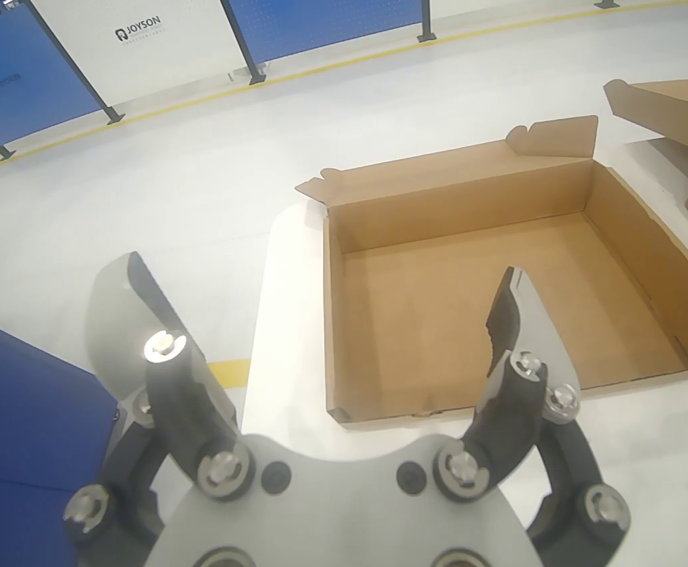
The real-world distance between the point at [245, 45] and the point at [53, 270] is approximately 7.1 feet.
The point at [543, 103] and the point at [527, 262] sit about 6.2 feet from each other.
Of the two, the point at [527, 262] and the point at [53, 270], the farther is the point at [53, 270].
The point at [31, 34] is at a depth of 7.2 feet.
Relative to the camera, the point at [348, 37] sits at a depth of 8.1 feet.
